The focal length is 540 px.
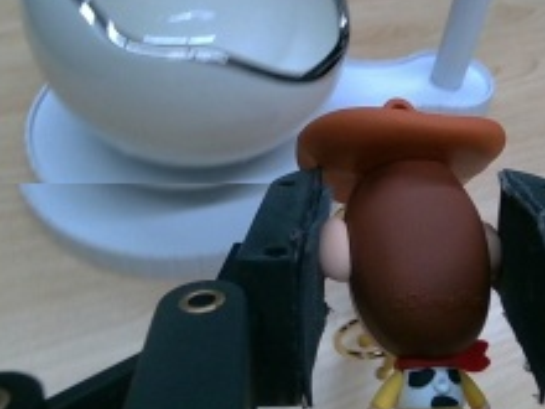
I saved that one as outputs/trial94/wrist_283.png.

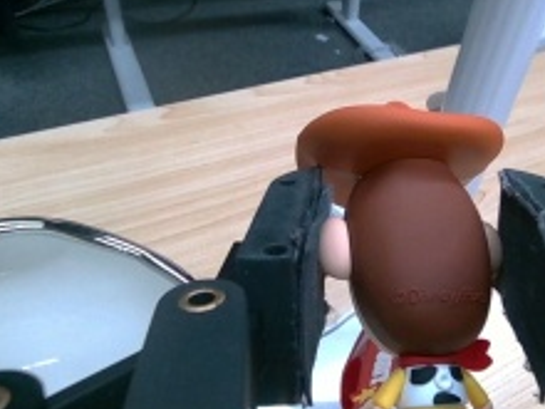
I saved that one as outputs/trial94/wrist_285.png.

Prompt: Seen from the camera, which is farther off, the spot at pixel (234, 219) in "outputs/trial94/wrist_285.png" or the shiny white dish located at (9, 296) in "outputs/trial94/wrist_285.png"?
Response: the spot at pixel (234, 219) in "outputs/trial94/wrist_285.png"

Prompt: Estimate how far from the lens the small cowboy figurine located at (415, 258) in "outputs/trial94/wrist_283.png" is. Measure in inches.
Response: 3.3in

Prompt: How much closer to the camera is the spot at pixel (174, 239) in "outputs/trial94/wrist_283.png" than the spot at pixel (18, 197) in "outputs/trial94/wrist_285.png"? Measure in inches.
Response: 4.4in

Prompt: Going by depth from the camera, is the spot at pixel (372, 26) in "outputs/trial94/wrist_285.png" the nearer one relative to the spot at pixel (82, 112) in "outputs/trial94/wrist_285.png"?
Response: no

